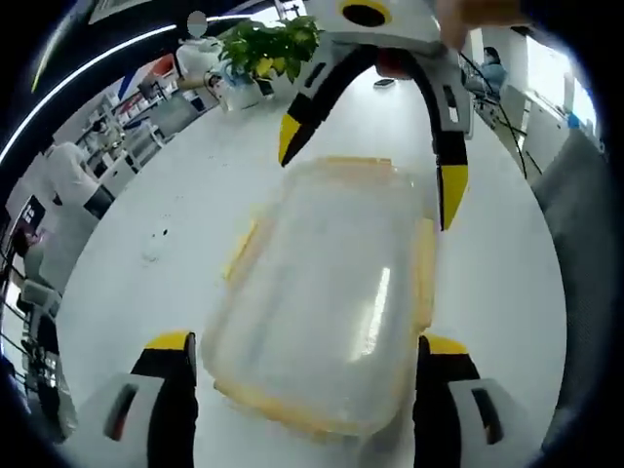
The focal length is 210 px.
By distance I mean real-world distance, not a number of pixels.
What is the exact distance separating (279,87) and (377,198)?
0.582 m

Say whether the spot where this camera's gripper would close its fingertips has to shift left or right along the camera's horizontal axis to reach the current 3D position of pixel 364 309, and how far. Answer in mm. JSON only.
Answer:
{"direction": "right", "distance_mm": 46}

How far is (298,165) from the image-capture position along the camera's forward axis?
0.985 feet

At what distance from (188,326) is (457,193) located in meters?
0.270

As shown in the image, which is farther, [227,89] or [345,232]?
[227,89]

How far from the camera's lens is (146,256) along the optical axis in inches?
10.48

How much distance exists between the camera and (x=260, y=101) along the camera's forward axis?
641 mm

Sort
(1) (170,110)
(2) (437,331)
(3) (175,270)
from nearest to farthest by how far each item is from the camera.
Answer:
1. (2) (437,331)
2. (3) (175,270)
3. (1) (170,110)

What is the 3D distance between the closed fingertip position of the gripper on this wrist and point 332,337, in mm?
38

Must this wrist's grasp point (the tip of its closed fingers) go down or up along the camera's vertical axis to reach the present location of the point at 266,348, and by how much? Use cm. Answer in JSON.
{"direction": "down", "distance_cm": 3.7}

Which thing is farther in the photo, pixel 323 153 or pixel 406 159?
pixel 323 153

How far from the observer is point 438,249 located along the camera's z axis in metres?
0.174

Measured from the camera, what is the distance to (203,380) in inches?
5.62

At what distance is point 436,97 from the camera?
92 millimetres

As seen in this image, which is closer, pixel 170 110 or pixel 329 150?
pixel 329 150

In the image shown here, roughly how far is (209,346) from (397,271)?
187 mm

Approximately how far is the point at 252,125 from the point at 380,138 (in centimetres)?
35.3

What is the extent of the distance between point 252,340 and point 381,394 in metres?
0.113

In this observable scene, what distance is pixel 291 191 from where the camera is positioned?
263mm

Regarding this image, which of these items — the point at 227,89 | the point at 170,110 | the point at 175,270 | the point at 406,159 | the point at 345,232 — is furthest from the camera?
the point at 170,110

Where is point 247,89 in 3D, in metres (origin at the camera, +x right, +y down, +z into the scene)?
(-0.228, -0.554, 0.579)

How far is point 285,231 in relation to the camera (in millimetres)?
223

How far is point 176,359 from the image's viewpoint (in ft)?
0.209

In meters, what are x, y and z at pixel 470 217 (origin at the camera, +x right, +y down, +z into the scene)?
(0.185, -0.027, 0.184)

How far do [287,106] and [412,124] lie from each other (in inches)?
14.57

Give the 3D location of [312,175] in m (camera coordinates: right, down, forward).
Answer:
(0.004, -0.091, 0.275)

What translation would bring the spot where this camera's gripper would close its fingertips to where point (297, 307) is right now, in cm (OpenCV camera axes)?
(-0.7, 0.5, 4.3)
